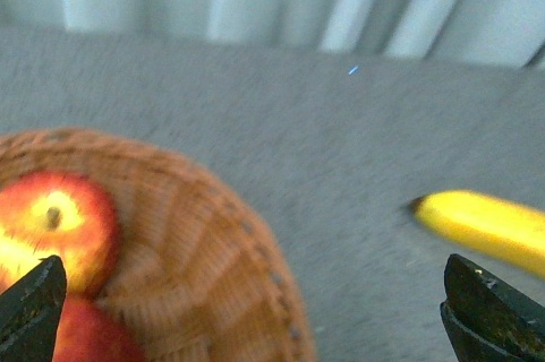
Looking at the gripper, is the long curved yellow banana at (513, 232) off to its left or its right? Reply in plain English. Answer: With respect to the fingers, the long curved yellow banana at (513, 232) is located on the right.
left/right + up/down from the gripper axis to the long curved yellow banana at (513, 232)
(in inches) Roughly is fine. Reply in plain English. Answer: To line the gripper up with the long curved yellow banana at (513, 232) in its own frame, it should move 8 inches right and 5 inches down.
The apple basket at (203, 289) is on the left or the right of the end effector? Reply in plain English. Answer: Relative to the gripper, the apple basket at (203, 289) is on the left.
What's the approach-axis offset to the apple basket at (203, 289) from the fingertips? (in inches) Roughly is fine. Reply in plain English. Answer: Looking down the gripper's axis, the fingertips are behind the apple basket at (203, 289) by 4 inches.
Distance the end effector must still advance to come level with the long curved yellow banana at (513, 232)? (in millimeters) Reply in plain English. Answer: To be level with the long curved yellow banana at (513, 232), the gripper must still advance 166 millimeters.
